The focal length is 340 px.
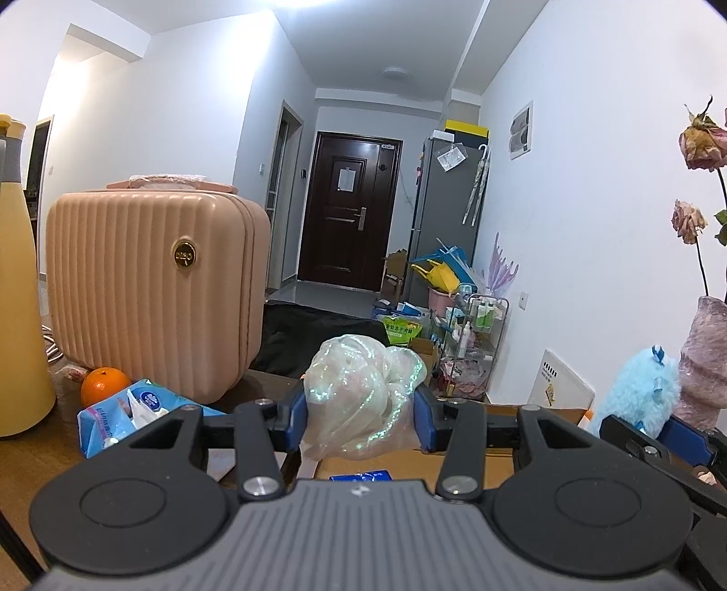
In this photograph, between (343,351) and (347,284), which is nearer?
(343,351)

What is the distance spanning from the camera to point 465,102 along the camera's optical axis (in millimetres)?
2999

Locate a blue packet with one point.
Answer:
(361, 476)

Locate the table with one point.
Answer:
[27, 464]

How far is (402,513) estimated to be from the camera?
0.051 m

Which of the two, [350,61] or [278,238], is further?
[278,238]

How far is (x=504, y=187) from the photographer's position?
2145 mm

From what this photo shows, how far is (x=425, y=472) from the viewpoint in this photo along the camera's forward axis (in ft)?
1.014

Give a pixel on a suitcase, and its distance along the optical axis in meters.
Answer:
(150, 291), 0.301 meters

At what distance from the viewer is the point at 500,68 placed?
222.1 centimetres

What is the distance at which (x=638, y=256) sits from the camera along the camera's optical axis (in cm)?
76.1

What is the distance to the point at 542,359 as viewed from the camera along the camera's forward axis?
4.273 ft

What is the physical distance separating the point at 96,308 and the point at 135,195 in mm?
142

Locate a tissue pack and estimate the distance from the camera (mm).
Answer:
[132,412], 225 mm

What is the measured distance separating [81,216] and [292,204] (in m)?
3.816

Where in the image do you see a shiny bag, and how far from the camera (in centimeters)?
[361, 391], 12.7 centimeters

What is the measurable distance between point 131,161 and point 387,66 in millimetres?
2739

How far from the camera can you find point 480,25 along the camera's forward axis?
1709 millimetres

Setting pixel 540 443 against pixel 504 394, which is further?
pixel 504 394

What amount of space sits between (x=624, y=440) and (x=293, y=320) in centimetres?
112.7

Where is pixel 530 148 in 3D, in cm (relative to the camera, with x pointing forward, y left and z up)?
(167.2, -98.6, 90.9)

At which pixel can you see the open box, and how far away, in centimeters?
(424, 466), 31.7 centimeters

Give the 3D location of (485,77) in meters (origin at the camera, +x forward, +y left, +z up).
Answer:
(2.510, -1.151, 2.119)
